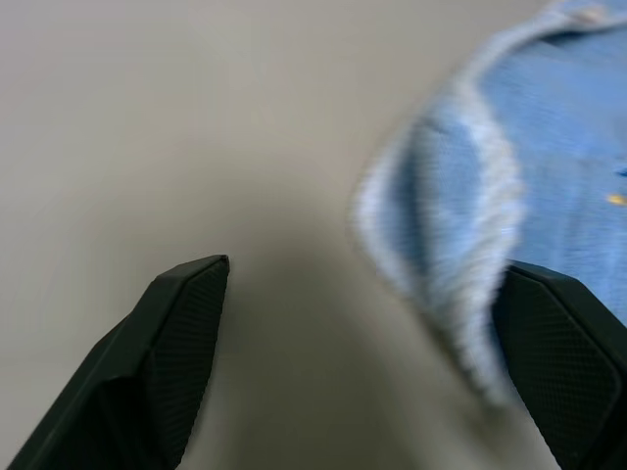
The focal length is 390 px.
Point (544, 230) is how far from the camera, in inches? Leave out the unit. 4
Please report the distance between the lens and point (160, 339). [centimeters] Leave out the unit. 6
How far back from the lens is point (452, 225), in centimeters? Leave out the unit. 9
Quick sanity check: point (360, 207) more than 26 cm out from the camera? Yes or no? No
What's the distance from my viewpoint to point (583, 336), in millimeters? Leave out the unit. 63
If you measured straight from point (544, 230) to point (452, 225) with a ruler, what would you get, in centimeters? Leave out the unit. 3
